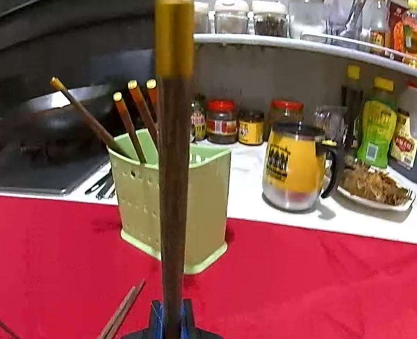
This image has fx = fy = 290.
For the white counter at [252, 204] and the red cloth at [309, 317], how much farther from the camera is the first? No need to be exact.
Depth difference is 229 mm.
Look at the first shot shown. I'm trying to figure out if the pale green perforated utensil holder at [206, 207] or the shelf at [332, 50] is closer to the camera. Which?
Looks like the pale green perforated utensil holder.
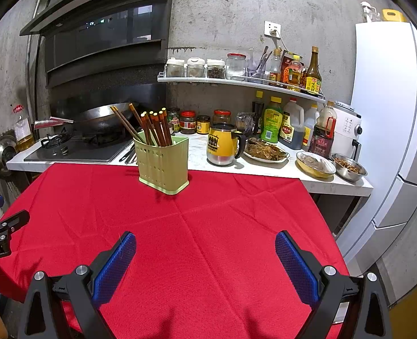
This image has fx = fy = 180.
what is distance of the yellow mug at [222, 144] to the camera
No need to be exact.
I'd estimate 556 mm.
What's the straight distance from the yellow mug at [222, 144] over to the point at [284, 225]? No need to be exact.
Estimated: 309 mm.
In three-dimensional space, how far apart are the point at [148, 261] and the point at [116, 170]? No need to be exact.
My estimate is 366 mm.
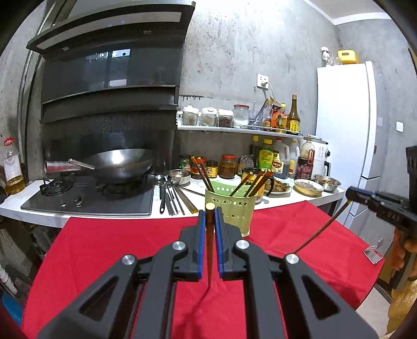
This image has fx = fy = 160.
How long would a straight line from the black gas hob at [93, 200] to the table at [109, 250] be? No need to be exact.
roughly 307 mm
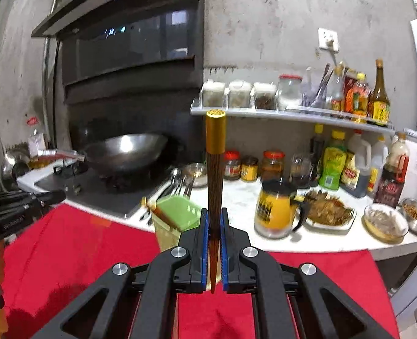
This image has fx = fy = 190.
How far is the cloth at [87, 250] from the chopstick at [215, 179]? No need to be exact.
My estimate is 469 mm.
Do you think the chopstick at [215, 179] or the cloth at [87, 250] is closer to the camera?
That's the chopstick.
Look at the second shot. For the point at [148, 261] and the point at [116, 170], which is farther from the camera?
That would be the point at [116, 170].
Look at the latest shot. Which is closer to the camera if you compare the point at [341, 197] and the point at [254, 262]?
the point at [254, 262]
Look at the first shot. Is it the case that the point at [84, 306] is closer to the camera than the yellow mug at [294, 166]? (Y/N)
Y
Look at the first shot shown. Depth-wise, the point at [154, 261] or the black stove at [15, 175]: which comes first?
It looks like the point at [154, 261] is nearer.
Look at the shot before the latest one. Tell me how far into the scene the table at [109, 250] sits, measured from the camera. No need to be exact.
It's roughly 325 mm from the lens.
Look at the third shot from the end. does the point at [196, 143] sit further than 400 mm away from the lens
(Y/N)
Y
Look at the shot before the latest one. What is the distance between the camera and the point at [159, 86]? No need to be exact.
It's about 695 mm away.
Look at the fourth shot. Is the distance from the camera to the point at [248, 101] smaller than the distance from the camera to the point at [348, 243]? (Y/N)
N
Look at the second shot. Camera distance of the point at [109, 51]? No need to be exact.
Approximately 679 mm.
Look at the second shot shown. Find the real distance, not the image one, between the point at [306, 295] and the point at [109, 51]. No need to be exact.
Just about 1110 mm.
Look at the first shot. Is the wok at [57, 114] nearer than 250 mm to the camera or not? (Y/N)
N
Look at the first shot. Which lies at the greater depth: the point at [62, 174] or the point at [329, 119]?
The point at [329, 119] sits farther back.
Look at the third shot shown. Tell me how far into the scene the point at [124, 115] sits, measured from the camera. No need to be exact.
728 mm or so.
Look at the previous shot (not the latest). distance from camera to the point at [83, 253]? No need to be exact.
Roughly 284 mm.
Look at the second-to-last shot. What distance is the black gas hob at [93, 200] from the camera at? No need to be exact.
That's 528 mm.
